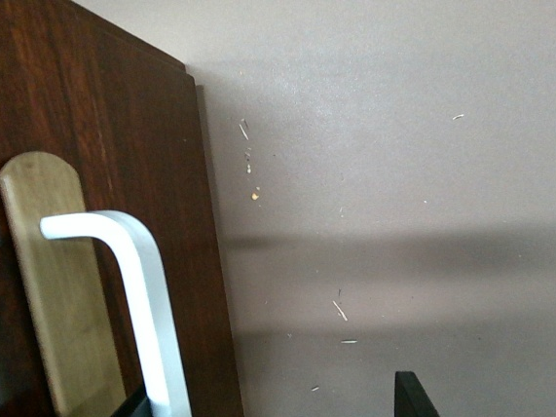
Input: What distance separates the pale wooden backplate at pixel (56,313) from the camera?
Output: 4.9 inches
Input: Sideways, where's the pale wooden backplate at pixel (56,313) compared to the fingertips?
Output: 2.9 inches left
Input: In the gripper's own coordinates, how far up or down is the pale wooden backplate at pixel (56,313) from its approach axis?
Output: 1.6 inches up
